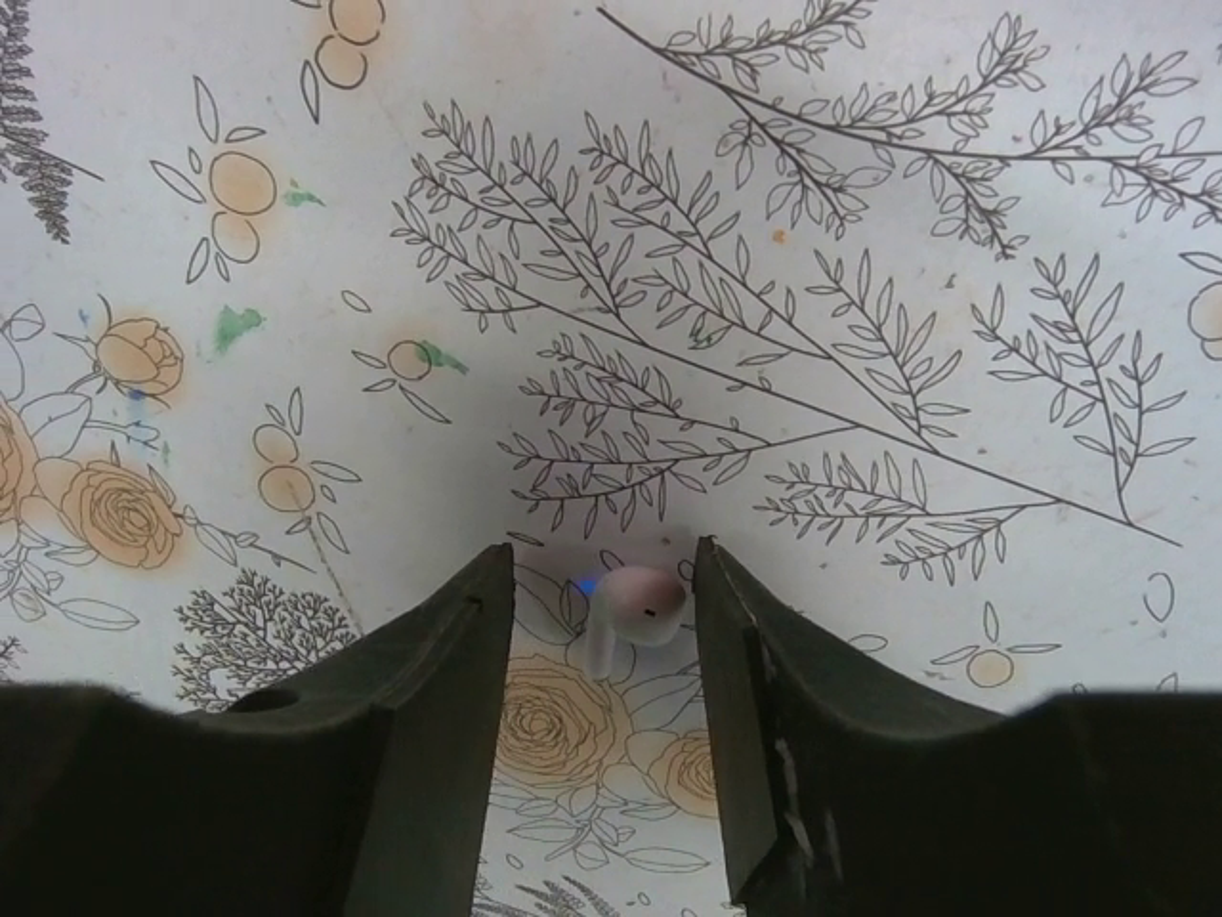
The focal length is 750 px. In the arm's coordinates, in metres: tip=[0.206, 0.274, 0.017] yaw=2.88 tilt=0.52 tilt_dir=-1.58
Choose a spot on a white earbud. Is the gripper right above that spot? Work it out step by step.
White earbud: at (638, 600)
Where the gripper would land: (608, 551)
Gap right in the picture ≈ 0.006 m
Gap up in the picture ≈ -0.010 m
Picture right, in the arm's axes = (cos(yaw), sin(yaw)) = (cos(2.88), sin(2.88)) = (-0.966, 0.259)
Picture up, in the arm's axes = (-sin(yaw), cos(yaw)) = (-0.259, -0.966)
Move = gap right × picture right + gap up × picture up = 0.006 × (-0.966, 0.259) + (-0.010) × (-0.259, -0.966) = (-0.003, 0.011) m
Goal = tip + move = (0.206, 0.274) + (-0.003, 0.011) = (0.203, 0.285) m
Distance to move = √((-0.003)² + 0.011²) = 0.011 m
Lined up (within 0.02 m)? 0.011 < 0.02, so yes
